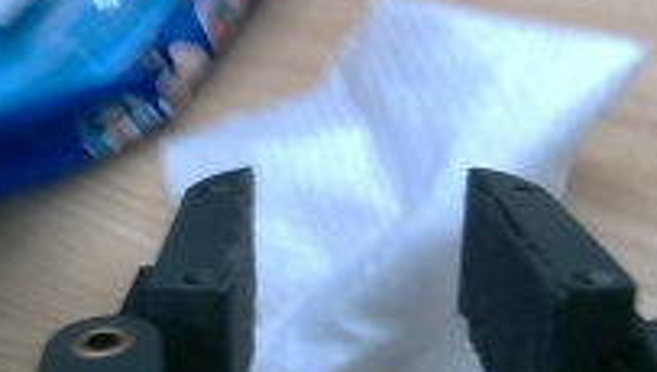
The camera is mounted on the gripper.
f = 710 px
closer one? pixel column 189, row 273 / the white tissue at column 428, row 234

It looks like pixel column 189, row 273 is nearer.

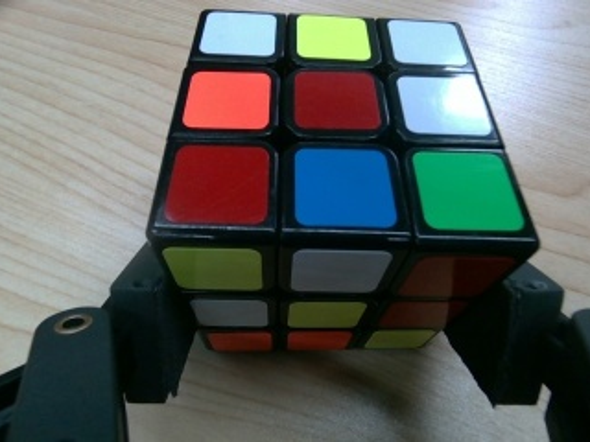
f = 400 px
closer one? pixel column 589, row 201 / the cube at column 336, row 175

It looks like the cube at column 336, row 175 is nearer.

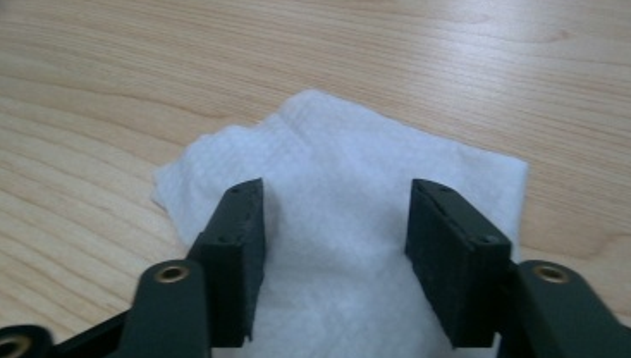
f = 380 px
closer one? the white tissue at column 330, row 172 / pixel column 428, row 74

It looks like the white tissue at column 330, row 172 is nearer.

